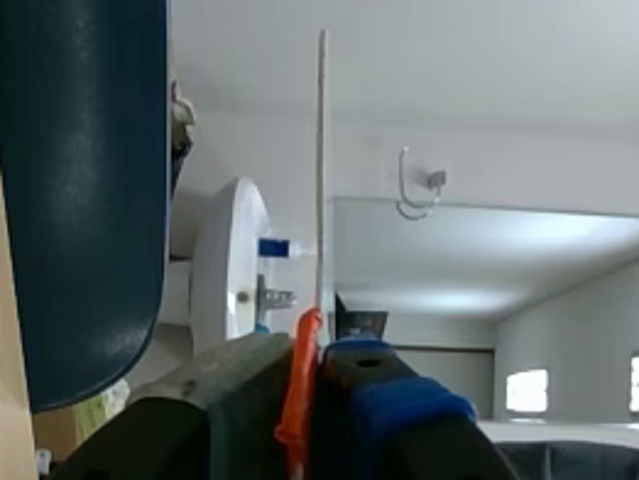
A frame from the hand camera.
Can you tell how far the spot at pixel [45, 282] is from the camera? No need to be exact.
roughly 59cm

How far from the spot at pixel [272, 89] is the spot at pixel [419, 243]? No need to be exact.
roughly 66cm

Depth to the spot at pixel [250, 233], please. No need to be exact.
roughly 256cm

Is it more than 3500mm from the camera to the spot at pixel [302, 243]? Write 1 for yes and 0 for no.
0

